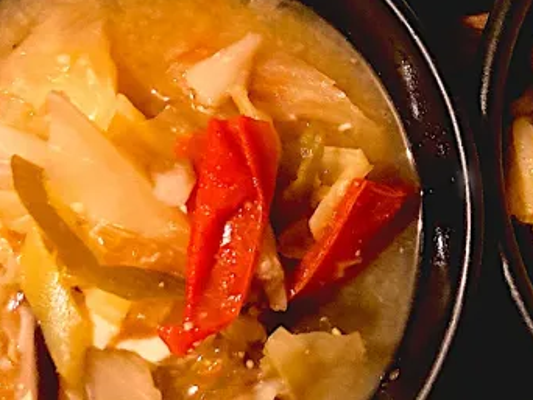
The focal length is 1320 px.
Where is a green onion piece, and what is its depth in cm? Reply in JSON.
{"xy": [78, 248], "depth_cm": 24.3}
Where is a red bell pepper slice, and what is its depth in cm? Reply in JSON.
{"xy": [223, 224], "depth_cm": 24.2}
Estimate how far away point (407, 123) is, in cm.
27.2
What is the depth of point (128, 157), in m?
0.247
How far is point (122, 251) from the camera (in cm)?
24.3
